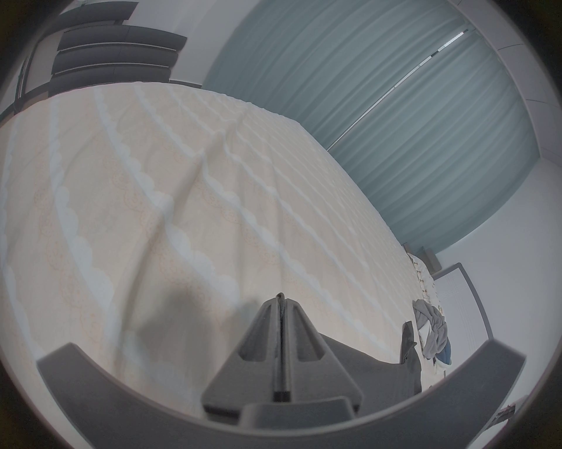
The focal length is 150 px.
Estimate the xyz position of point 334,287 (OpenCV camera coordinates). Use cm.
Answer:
(8.0, 9.1, 20.3)

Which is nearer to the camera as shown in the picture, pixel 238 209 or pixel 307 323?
pixel 307 323

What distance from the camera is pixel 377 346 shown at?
18.8 cm

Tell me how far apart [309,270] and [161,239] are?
16.6cm

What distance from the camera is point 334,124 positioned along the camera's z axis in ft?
3.603

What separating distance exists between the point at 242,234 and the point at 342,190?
1.684 ft

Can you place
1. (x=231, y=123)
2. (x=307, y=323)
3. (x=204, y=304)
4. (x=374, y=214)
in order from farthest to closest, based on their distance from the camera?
(x=374, y=214) → (x=231, y=123) → (x=204, y=304) → (x=307, y=323)

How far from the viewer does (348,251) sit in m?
0.294

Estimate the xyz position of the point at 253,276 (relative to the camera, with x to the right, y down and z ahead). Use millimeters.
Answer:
(-24, 48, 137)

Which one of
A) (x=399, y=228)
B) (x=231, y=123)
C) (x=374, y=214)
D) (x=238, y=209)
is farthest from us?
(x=399, y=228)

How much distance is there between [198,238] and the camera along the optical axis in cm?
12.2

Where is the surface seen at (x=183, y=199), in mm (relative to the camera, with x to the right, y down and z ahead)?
(-92, -25, 130)

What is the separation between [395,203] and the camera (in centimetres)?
122.7

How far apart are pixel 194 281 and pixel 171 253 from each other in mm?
28

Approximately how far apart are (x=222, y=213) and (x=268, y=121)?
49.9 cm

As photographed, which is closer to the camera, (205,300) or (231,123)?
(205,300)

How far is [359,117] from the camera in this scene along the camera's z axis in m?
1.001

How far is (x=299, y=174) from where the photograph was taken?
0.351 m

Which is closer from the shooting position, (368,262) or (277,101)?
(368,262)

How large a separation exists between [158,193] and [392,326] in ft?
1.561

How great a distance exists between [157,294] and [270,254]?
11.2cm

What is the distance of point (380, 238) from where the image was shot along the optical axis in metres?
0.591

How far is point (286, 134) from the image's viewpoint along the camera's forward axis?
1.704 feet
